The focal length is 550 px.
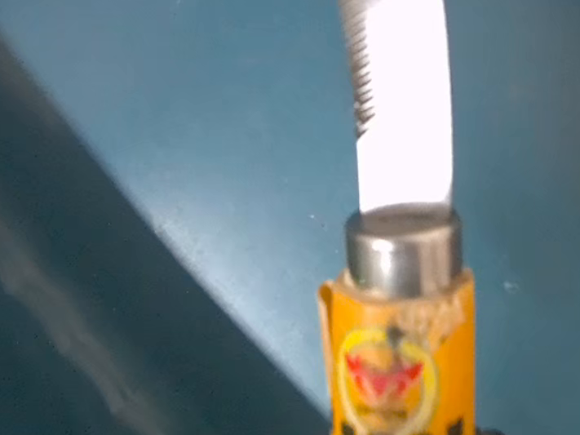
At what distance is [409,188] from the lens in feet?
0.243

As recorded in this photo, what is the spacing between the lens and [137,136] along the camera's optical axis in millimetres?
173

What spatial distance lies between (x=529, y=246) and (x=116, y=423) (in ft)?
0.420

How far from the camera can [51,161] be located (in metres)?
0.179

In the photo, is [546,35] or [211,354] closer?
[546,35]

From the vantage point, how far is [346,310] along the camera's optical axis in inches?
2.89

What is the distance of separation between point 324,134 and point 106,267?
0.243 ft

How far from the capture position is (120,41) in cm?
17.1

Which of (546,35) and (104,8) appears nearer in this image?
(546,35)

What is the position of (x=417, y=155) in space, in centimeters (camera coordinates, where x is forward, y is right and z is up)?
(7.3, 1.8, 0.8)

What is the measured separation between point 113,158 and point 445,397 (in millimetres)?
132

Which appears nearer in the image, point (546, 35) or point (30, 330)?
point (546, 35)

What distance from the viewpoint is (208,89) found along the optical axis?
0.549 ft

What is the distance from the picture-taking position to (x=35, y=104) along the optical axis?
0.584 feet

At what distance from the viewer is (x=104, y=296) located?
0.586 feet

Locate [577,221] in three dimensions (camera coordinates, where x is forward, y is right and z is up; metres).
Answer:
(0.150, 0.085, -0.001)

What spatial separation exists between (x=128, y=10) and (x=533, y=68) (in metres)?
0.121

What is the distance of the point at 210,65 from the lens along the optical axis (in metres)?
0.166

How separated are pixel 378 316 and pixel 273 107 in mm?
104

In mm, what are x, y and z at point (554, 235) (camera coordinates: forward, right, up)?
(152, 78, -5)

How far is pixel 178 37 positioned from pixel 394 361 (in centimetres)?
12.6
